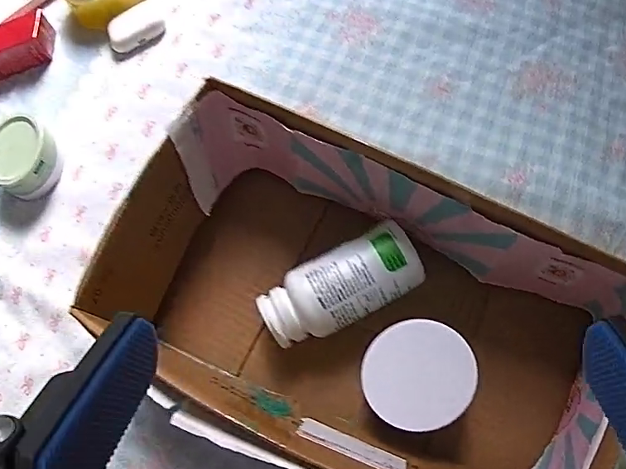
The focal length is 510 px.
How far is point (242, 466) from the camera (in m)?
0.302
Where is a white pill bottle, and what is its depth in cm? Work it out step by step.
Position in the image: (345, 284)
Edge pixels: (265, 326), (415, 248)
Span in pixels = √((415 − 265)² + (326 − 248)²) = 169 px
Actual span ≈ 10.8 cm
Distance from the camera = focal length × actual span / span in pixels = 510 × 10.8 / 169 = 32.6 cm
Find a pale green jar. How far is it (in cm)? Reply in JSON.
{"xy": [22, 158], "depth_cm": 35.7}
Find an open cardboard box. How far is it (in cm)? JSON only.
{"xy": [117, 264], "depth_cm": 28.4}
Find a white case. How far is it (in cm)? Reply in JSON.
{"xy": [136, 32], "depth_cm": 43.2}
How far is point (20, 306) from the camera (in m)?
0.344
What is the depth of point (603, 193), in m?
0.384
